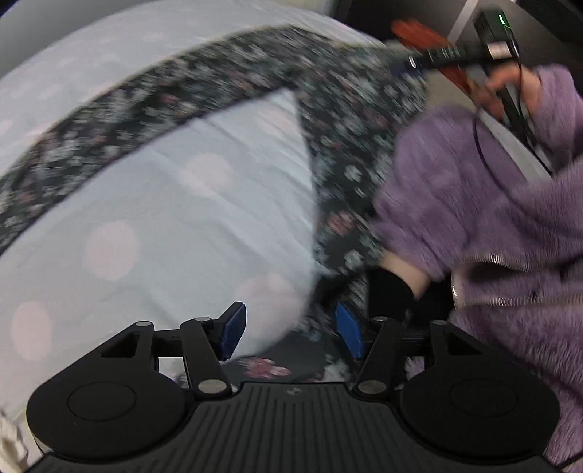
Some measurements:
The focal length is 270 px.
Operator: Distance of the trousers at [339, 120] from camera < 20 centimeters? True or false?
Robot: False
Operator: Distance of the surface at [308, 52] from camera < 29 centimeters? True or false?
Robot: False
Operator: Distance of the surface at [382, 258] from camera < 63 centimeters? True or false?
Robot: True
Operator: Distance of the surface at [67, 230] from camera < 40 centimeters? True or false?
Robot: True
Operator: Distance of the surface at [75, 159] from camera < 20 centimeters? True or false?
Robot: False
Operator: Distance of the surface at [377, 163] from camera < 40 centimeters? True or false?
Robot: True
